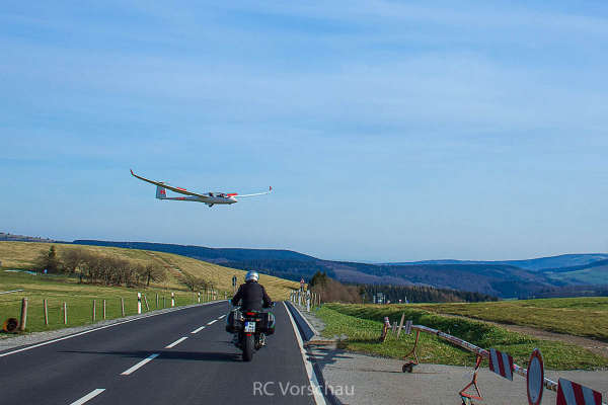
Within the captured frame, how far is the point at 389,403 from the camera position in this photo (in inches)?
311

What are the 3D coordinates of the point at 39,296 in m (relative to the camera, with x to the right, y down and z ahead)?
(-25.01, 8.85, 50.56)

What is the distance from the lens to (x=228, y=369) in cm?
1045

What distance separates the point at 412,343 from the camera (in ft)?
50.0

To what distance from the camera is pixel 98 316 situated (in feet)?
94.6

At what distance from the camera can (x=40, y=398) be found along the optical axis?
7559 millimetres

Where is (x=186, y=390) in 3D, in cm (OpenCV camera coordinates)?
(-181, 291, 830)

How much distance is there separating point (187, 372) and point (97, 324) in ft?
41.1

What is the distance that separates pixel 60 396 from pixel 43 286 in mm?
66071

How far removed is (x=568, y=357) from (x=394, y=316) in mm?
22451

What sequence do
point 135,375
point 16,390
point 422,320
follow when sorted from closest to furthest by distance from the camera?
1. point 16,390
2. point 135,375
3. point 422,320

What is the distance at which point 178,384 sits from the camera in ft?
28.7

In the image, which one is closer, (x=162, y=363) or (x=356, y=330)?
(x=162, y=363)

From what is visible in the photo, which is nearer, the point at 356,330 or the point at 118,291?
the point at 356,330

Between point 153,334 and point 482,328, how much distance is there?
12.9m

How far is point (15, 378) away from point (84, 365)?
1.68m

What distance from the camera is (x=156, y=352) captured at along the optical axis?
12453 mm

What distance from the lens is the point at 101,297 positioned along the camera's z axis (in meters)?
54.8

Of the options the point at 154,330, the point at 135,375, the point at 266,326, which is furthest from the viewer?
the point at 154,330

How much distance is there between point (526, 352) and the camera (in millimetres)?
14484

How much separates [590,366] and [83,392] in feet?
36.3

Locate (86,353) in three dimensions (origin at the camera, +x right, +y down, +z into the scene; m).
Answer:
(-4.95, 3.45, 12.21)

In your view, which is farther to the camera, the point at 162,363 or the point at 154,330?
the point at 154,330
